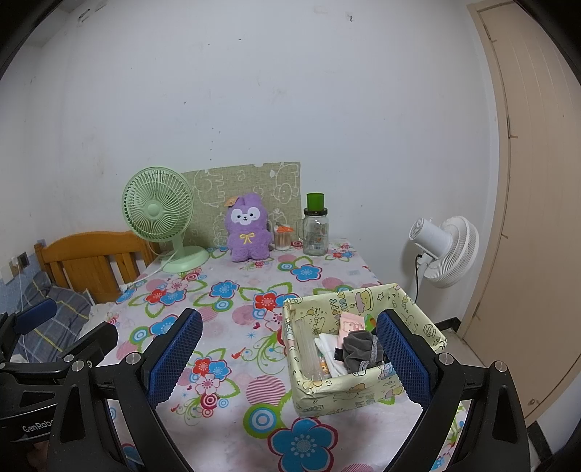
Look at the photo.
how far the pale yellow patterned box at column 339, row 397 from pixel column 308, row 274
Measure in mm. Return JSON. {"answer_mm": 391}
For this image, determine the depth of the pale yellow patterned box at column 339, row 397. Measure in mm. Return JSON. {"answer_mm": 202}
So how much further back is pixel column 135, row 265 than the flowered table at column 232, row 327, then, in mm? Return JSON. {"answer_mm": 367}
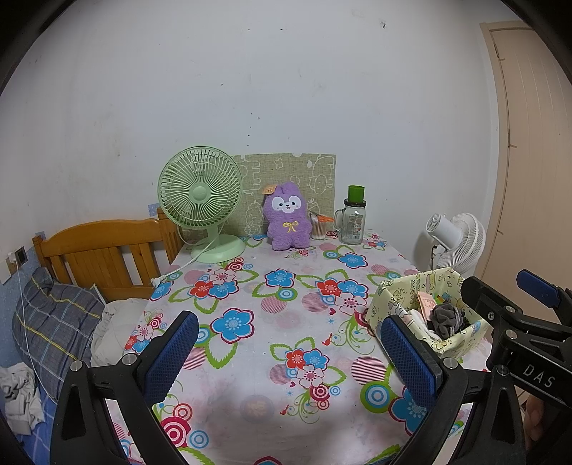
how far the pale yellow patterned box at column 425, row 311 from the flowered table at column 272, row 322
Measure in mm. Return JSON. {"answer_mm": 276}
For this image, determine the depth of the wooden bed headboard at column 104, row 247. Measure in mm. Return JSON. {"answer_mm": 653}
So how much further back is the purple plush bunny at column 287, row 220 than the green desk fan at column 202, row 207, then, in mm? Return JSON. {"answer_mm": 156}
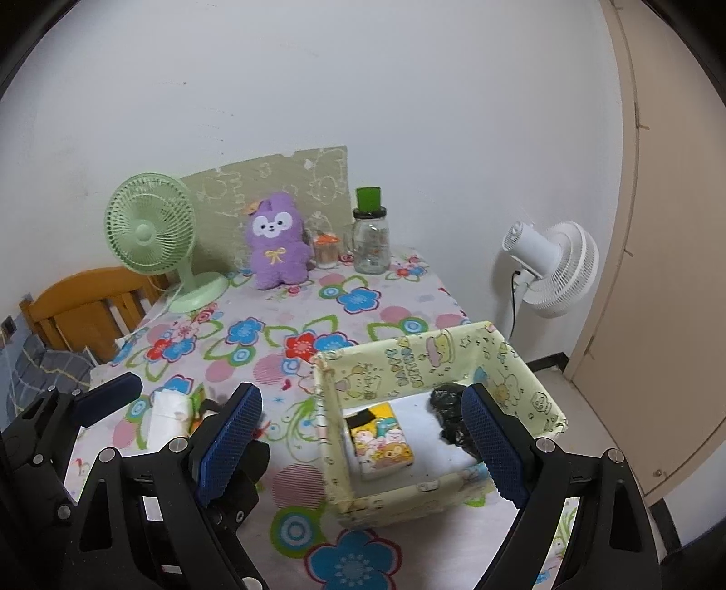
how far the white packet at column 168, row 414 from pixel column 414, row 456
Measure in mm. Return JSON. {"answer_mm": 281}
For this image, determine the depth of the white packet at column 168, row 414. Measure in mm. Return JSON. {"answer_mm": 255}
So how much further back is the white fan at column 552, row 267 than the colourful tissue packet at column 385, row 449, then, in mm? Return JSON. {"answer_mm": 362}
